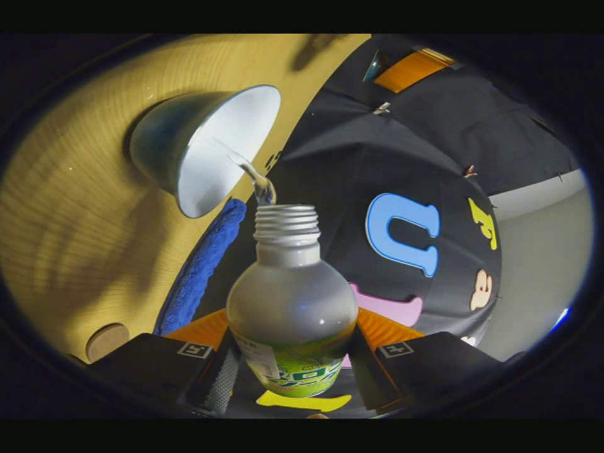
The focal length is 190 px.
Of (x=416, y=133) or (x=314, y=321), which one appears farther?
(x=416, y=133)

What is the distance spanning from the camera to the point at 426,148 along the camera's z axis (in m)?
0.495

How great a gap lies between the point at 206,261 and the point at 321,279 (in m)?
0.253

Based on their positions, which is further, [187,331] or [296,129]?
[296,129]

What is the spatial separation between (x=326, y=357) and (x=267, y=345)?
35mm

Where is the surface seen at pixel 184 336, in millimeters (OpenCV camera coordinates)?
(-65, 68, 71)

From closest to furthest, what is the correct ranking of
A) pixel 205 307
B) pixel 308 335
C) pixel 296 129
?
pixel 308 335, pixel 205 307, pixel 296 129

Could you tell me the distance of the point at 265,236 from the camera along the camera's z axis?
0.283ft

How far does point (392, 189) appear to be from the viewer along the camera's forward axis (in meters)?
0.582

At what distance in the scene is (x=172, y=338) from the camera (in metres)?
0.066

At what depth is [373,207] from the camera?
534 millimetres

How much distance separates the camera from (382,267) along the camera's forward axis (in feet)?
1.573

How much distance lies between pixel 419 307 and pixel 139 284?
2.096ft

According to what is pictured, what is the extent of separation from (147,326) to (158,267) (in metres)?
0.103

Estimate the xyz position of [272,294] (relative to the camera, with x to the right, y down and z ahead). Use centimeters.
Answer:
(-1.3, 3.3, 7.8)

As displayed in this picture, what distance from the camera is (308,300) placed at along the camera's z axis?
7.7cm

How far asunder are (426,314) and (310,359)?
56.8 centimetres

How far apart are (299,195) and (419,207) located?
401 millimetres

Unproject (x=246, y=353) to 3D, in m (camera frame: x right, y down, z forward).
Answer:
(-0.031, 0.082, 0.082)

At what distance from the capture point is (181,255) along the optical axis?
22.2cm

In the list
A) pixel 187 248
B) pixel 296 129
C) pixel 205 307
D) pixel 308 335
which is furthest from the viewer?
pixel 296 129

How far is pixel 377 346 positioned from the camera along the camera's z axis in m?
0.068

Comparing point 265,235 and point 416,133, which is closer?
point 265,235
